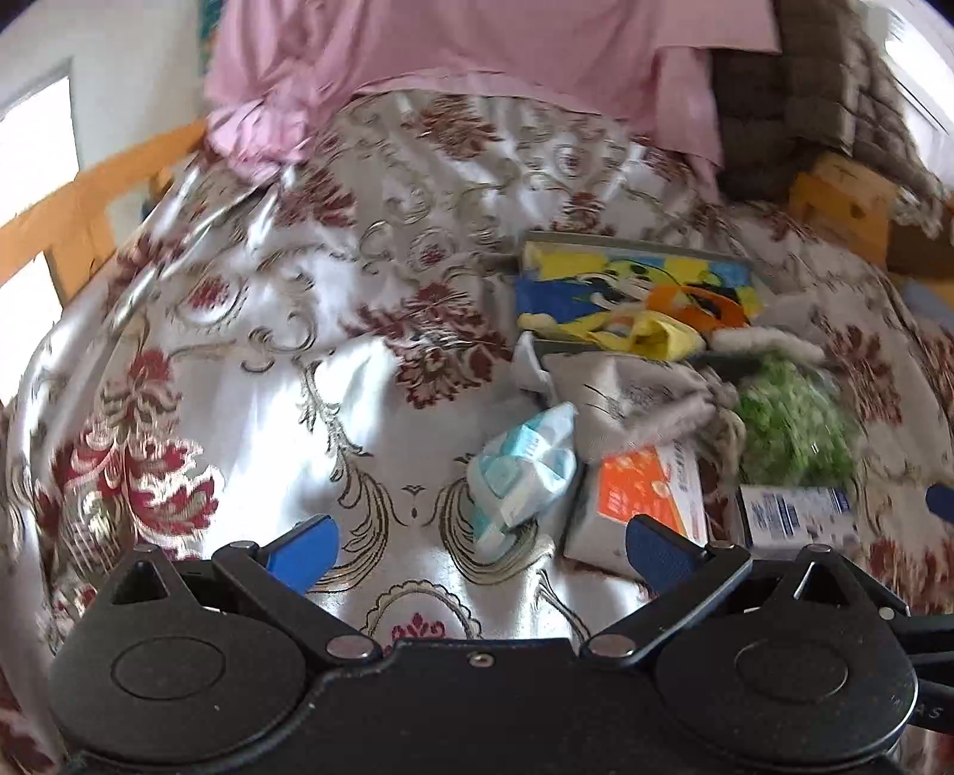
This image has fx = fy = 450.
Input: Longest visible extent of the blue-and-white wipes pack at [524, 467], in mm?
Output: 83 mm
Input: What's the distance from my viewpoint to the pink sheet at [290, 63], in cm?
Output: 68.3 cm
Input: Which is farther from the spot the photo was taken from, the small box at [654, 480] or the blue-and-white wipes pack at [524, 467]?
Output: the small box
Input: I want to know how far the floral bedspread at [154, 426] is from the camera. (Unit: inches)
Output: 7.6 in
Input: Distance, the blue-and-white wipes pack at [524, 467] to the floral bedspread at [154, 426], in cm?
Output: 19.8 cm
